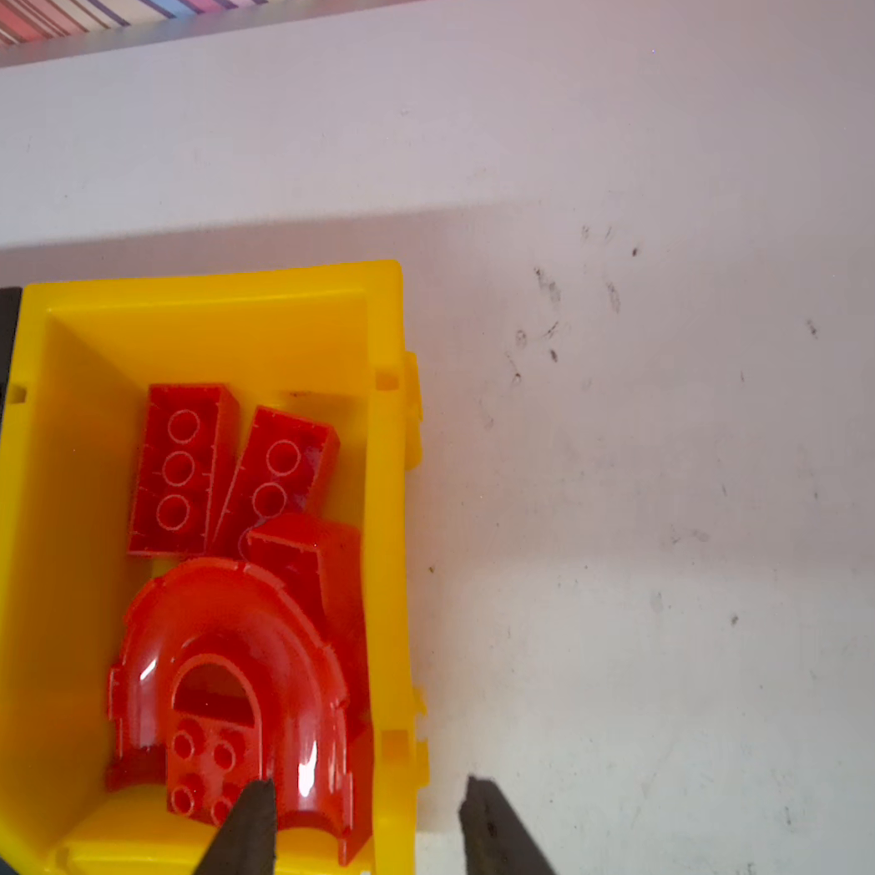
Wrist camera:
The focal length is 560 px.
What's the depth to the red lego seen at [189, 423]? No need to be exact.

about 0.22 m

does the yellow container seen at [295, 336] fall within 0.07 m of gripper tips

no

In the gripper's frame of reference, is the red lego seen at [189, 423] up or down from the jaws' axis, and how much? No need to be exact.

0.01 m up

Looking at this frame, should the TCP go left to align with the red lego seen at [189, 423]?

yes

